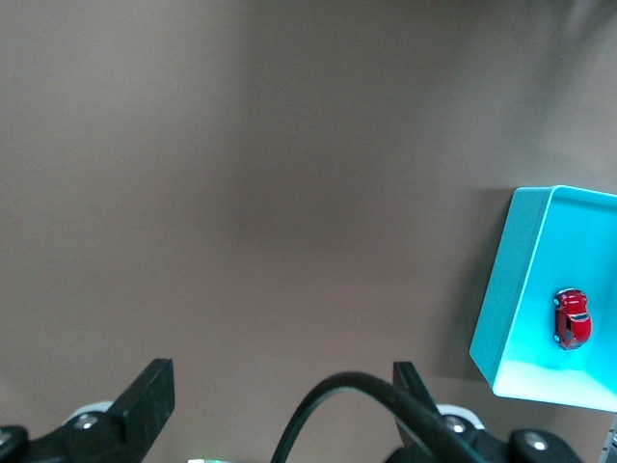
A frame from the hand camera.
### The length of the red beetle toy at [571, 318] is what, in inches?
3.8 in.

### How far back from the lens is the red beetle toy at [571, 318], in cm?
57.5 cm.

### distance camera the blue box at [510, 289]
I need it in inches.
20.4 in.

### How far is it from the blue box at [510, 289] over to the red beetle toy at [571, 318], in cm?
14.9 cm.

